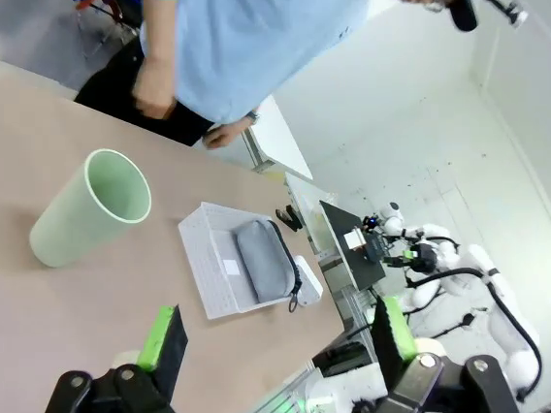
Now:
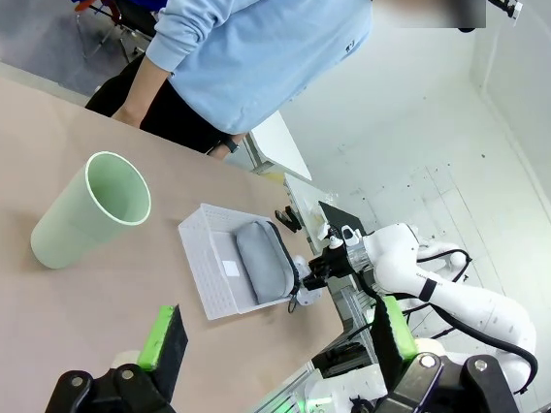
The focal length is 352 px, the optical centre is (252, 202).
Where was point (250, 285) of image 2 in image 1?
[251, 284]
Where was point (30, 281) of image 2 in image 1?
[29, 280]
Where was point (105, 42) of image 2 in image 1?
[106, 41]
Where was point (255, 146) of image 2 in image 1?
[256, 145]
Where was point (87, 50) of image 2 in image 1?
[88, 49]
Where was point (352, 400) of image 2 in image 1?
[353, 401]
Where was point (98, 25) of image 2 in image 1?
[99, 24]
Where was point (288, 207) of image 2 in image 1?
[289, 207]
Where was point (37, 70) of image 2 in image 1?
[37, 68]
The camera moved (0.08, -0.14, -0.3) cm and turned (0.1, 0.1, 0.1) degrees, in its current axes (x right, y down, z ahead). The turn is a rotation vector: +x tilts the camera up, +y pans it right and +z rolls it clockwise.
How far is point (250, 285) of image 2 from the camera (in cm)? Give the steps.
In image 1: (251, 284)
Lens distortion: small
Without the rotation = (251, 284) rotated by (-0.1, -0.1, -0.1) degrees = (251, 285)
Shift in x = 251 − 250 = 1 px, too small to triangulate
Depth by eye ≈ 78.3 cm
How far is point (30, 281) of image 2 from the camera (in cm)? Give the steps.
In image 1: (29, 280)
Lens distortion: too large to triangulate
Depth by eye ≈ 36.1 cm
